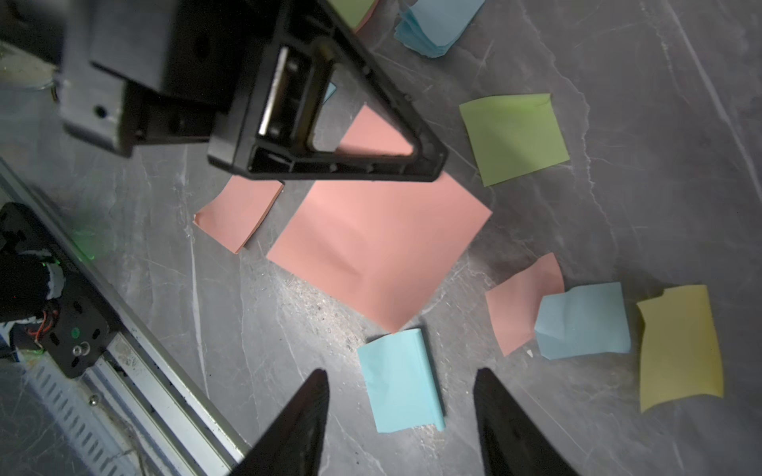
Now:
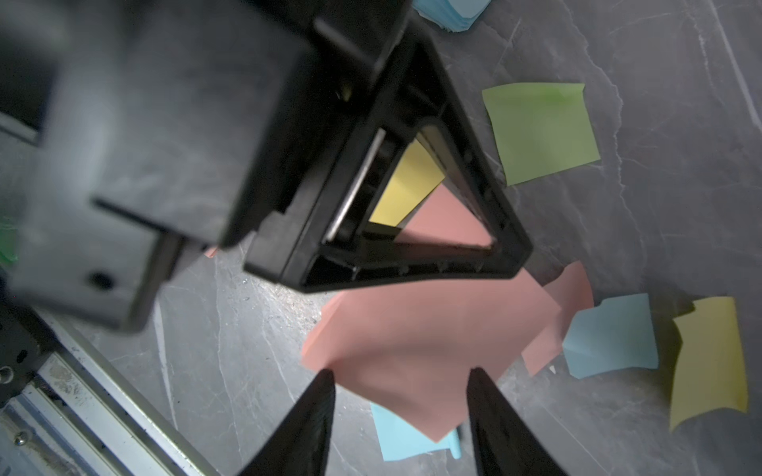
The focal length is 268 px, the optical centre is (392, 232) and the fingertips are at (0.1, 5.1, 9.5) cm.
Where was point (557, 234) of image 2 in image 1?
[531, 229]
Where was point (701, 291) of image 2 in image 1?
[675, 280]
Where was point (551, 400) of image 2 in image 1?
[529, 382]
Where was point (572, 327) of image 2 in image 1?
[541, 310]
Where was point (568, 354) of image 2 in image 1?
[539, 336]
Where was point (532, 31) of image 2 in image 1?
[503, 50]
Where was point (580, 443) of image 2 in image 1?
[558, 424]
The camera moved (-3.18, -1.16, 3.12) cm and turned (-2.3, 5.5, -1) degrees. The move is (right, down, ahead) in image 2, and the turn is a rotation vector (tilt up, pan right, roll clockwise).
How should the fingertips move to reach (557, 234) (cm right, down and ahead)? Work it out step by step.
Match in image 1: (531, 229)
Lens distortion: small
With the camera's turn undone = (531, 229) rotated by (2.3, -5.5, 1) degrees = (500, 221)
Disparity in x = 500 - 557 = -57 px
Pixels from centre = 500 - 392 = 108 px
Depth = (focal length × move right - pixels from centre × move ahead) / disparity = (268 × (-3.18) - 108 × 3.12) / (-57) = (-852.24 - 336.96) / (-57) = -1189.2 / (-57) = 20.9 cm
Right of the camera = (x - centre x) × depth / focal length = (557 - 392) × 20.9 / 268 = 12.9 cm
Down from the camera = (y - centre y) × depth / focal length = (234 - 232) × 20.9 / 268 = 0.2 cm
From the fingertips = (right, down, depth) - fingertips = (12.9, 0.2, 20.9) - (0.1, 5.1, 9.5) = (12.8, -4.9, 11.4) cm
Between the fingers? no
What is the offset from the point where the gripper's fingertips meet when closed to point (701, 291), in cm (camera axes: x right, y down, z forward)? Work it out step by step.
Match in image 1: (675, 280)
Lens distortion: small
With the camera's turn undone = (675, 280) rotated by (2.3, -5.5, 1) degrees = (623, 270)
Disparity in x = 623 - 701 = -78 px
Pixels from centre = 623 - 392 = 231 px
Depth = (focal length × move right - pixels from centre × move ahead) / disparity = (268 × (-3.18) - 231 × 3.12) / (-78) = (-852.24 - 720.72) / (-78) = -1572.96 / (-78) = 20.2 cm
Right of the camera ≈ 23.4 cm
Down from the camera ≈ 4.3 cm
From the fingertips = (right, down, depth) - fingertips = (23.4, 4.3, 20.2) - (0.1, 5.1, 9.5) = (23.3, -0.8, 10.7) cm
Between the fingers? no
